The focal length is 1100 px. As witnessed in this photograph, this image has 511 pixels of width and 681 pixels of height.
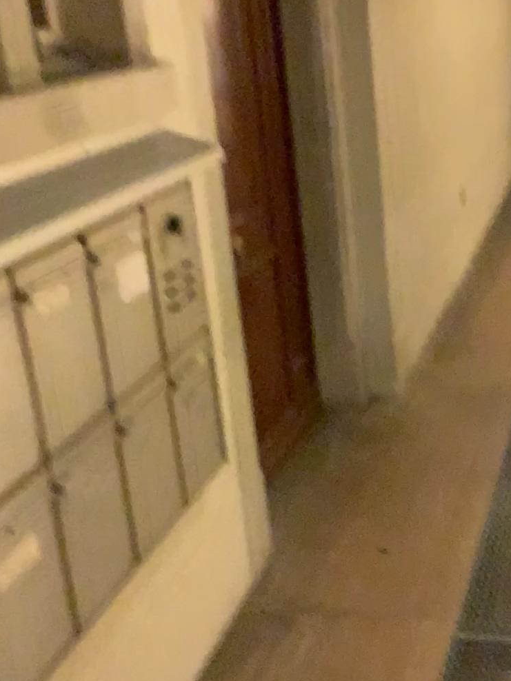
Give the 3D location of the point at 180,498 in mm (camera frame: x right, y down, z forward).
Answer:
(-193, 407, 2815)

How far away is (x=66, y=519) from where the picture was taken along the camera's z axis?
2.19 meters

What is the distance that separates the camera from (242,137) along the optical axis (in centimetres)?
416

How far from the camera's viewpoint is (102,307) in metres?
2.34

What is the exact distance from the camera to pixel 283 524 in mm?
3883

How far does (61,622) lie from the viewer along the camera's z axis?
2193mm

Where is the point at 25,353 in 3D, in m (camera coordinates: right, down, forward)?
(-0.43, 0.03, 2.04)

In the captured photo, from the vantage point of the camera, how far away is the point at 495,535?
145 inches

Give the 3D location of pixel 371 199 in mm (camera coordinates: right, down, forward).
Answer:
(496, -603, 4716)

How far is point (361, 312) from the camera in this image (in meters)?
4.78

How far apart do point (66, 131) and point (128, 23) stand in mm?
552

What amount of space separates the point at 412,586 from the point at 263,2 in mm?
2274

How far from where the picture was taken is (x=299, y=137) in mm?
4651

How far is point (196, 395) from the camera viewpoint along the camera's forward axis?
2.87 m
